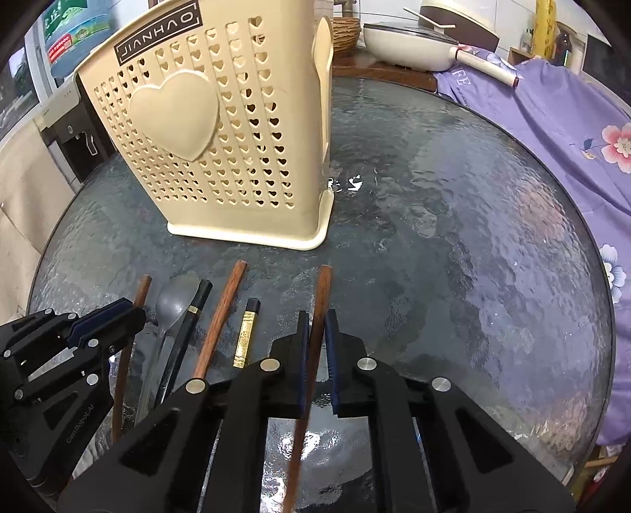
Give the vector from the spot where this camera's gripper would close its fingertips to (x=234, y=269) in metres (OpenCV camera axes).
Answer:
(-0.053, -0.027, 0.020)

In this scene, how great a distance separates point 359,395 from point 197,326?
0.109 metres

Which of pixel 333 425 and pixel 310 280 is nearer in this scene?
pixel 333 425

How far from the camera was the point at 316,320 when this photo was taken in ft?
0.431

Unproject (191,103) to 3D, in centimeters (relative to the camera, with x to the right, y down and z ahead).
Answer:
(-5.4, -6.6, 8.1)

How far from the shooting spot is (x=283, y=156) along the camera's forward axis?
0.340 ft

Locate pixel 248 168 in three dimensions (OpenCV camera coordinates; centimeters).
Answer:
(-3.4, -4.3, 11.4)

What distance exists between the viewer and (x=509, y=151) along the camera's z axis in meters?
0.244

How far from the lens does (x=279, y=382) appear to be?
0.073 meters

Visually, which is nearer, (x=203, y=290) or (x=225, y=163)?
(x=225, y=163)

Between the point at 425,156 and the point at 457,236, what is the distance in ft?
0.363

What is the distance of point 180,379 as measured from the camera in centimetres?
11.3

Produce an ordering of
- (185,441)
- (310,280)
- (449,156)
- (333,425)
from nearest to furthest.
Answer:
(185,441)
(333,425)
(310,280)
(449,156)

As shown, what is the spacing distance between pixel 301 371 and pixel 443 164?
23.7 centimetres

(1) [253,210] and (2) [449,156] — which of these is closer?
(1) [253,210]

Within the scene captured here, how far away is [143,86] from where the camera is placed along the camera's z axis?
71mm

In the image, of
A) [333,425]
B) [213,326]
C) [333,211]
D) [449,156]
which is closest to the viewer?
[333,425]

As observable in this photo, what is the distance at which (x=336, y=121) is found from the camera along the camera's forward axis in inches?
10.89

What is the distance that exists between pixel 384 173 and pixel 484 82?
569 millimetres

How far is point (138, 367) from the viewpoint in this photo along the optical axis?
0.116m

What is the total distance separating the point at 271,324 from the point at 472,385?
0.407 feet

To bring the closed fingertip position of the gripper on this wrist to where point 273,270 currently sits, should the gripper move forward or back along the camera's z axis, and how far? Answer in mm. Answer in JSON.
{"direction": "forward", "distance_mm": 25}

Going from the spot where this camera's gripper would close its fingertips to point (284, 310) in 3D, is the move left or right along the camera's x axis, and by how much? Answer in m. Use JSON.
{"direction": "left", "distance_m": 0.019}

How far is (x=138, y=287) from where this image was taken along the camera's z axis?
15.1 centimetres

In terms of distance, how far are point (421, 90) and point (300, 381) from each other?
52.9cm

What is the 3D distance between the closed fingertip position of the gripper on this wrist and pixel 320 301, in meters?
0.013

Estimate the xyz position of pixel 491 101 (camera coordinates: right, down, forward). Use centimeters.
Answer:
(45.6, -39.5, 40.6)
